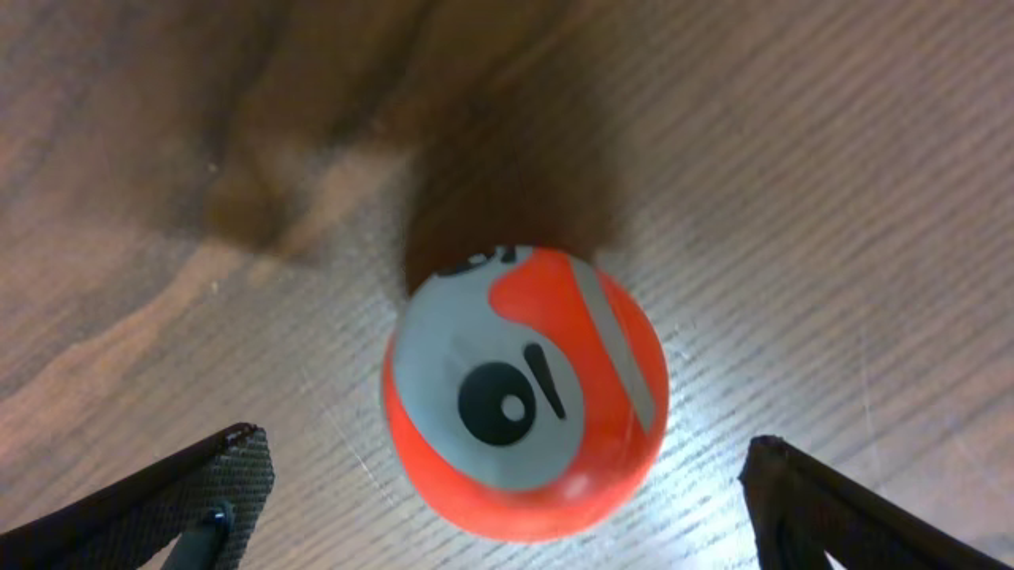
Prompt: For my lab report, what is the width of the eye at (495, 393)?
Response: About 1.2 centimeters.

